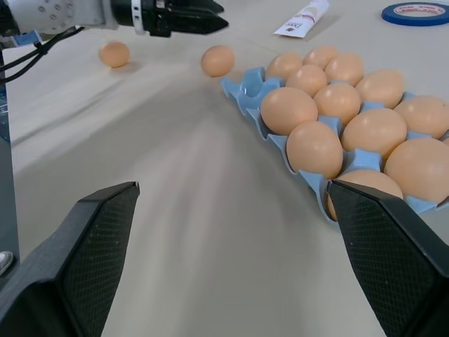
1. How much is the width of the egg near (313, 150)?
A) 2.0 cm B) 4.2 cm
B) 4.2 cm
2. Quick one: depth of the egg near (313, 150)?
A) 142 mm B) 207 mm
B) 207 mm
